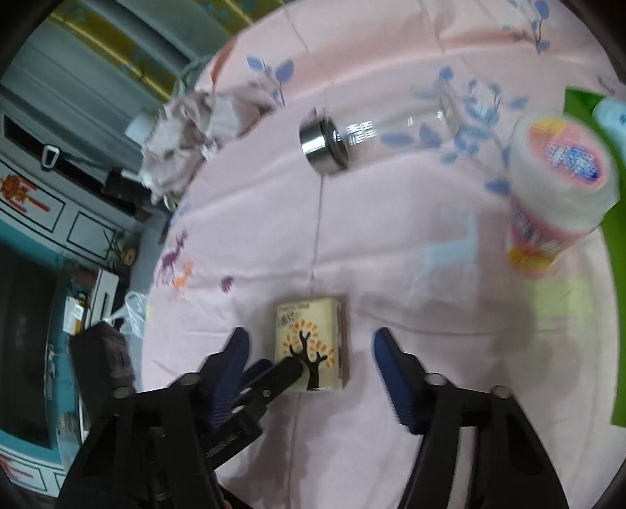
point (x=311, y=142) to point (x=433, y=341) depth separation ... 8 centimetres
depth of point (x=139, y=152) ... 113 centimetres
point (x=358, y=213) z distance from camera ... 24 centimetres
lens-to-point (x=472, y=191) distance ... 18 centimetres
farther from viewpoint point (x=379, y=381) vs point (x=308, y=124) ... point (x=308, y=124)
